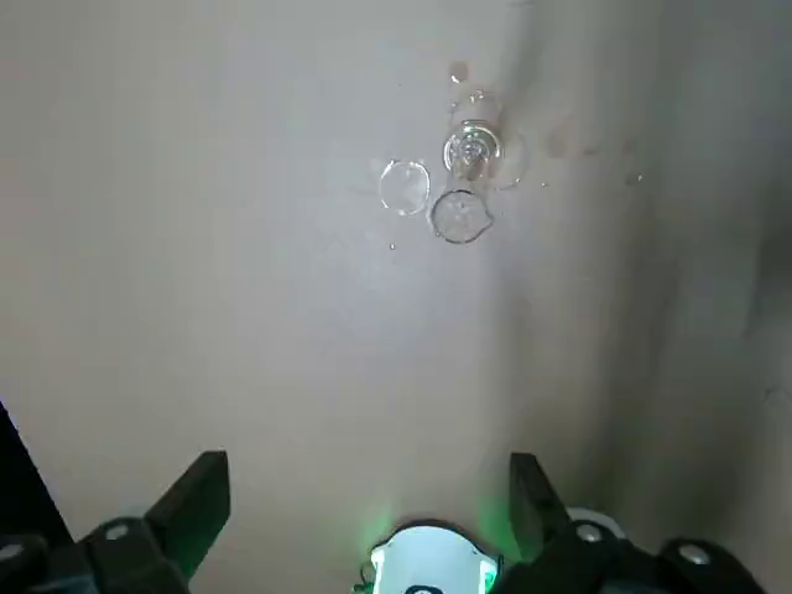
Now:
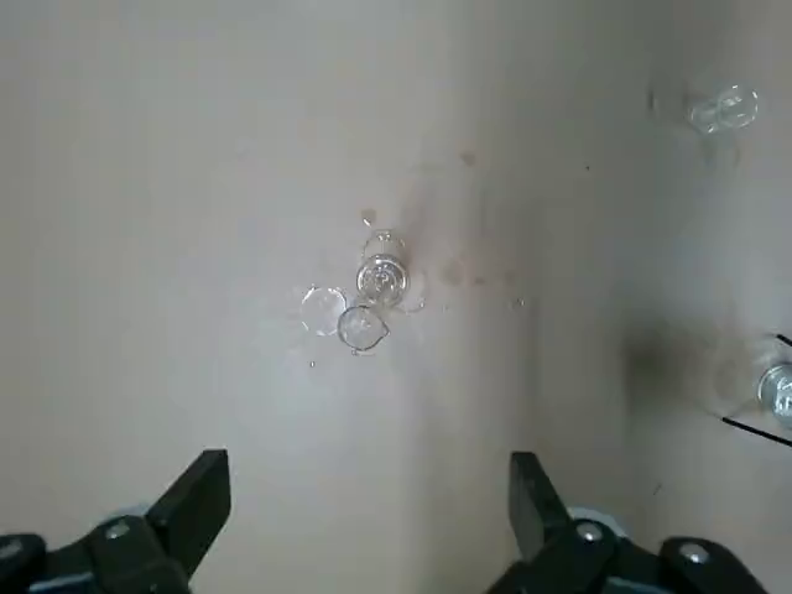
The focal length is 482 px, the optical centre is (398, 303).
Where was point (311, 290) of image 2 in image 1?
[390, 164]
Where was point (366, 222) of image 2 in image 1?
[455, 79]
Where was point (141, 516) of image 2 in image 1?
on the gripper
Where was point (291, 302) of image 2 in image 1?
[369, 178]
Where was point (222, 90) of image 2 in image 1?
out of view
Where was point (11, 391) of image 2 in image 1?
[103, 271]
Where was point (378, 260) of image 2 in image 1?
[467, 127]
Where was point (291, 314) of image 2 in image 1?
[369, 192]
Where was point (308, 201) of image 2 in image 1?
[386, 54]
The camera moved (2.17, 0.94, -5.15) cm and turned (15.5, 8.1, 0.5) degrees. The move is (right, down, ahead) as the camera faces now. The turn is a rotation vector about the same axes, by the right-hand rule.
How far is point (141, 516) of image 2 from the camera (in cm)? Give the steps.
Match in image 1: it moves with the camera, so can't triangulate
Depth by eye ≈ 10.2 cm
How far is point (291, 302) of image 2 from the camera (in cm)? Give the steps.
Match in image 1: (369, 178)
Lens distortion: small
With the camera's turn undone = (369, 178) rotated by (-15.5, -8.1, -0.5) degrees = (301, 311)
Disparity in x = 301 - 291 = 10 px
Pixels from centre = 301 - 398 = -97 px
Depth = (focal length × move right - pixels from centre × move ahead) / disparity = (482 × 2.17 - (-97) × (-5.15)) / 10 = (1045.94 - 499.55) / 10 = 546.39 / 10 = 54.6 cm
